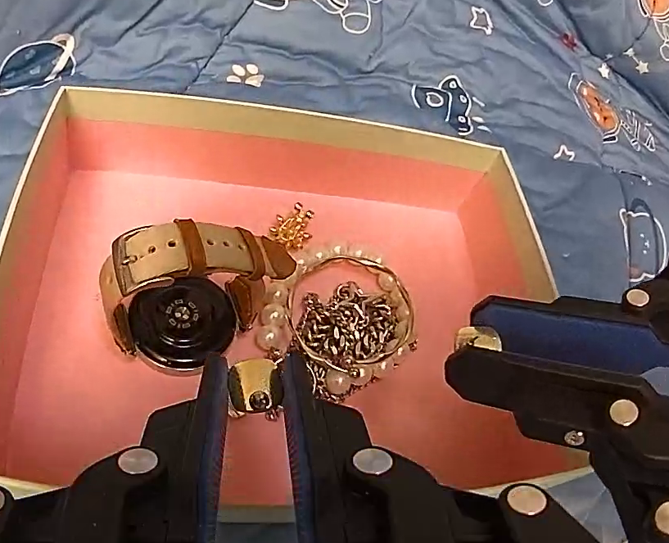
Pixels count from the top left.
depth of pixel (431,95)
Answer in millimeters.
It's about 312 mm away.
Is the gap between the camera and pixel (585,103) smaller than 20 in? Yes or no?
yes
